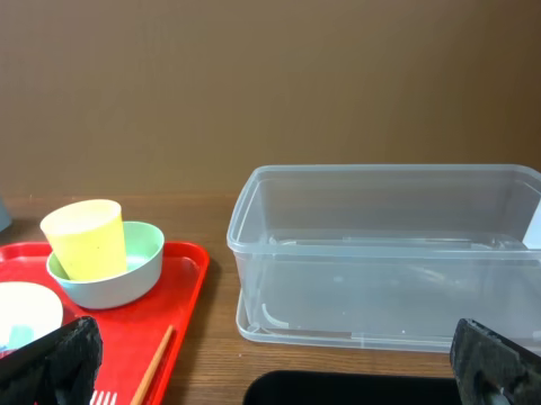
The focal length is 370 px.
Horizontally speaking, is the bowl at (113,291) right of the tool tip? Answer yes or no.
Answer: no
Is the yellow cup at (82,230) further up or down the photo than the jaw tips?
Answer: In the photo, the yellow cup at (82,230) appears further up.
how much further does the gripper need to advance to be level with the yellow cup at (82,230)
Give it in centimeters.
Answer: Approximately 24.0 cm.
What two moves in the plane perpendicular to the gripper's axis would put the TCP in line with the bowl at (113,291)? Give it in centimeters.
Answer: The alignment correction needed for the bowl at (113,291) in the gripper's frame is 16.1 cm to the left and 15.8 cm down.
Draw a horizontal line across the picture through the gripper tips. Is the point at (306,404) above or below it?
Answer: The point at (306,404) appears below the gripper tips in the picture.
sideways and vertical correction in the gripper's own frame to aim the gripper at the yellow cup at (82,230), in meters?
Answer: It's 0.192 m to the left and 0.103 m down in the gripper's frame.
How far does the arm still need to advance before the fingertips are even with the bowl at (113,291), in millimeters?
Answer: 215 mm ahead.
